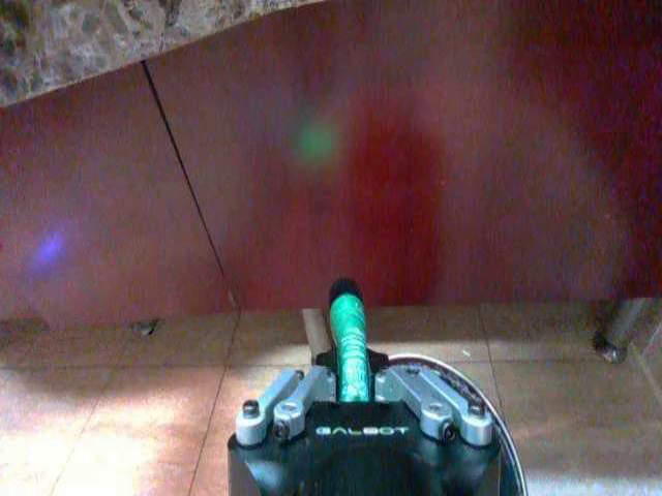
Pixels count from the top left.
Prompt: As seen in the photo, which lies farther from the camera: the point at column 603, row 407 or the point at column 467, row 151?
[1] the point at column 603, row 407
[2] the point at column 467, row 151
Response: [1]

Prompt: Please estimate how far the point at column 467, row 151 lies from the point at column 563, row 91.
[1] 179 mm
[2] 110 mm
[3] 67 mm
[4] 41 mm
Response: [2]

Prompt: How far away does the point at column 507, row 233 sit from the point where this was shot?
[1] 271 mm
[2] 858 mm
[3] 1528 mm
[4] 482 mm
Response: [4]

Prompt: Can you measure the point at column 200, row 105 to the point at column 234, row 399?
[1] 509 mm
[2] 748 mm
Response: [1]

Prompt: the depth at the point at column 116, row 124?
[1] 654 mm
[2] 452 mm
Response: [2]

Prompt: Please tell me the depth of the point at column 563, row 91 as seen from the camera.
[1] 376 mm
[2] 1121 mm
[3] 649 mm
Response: [1]

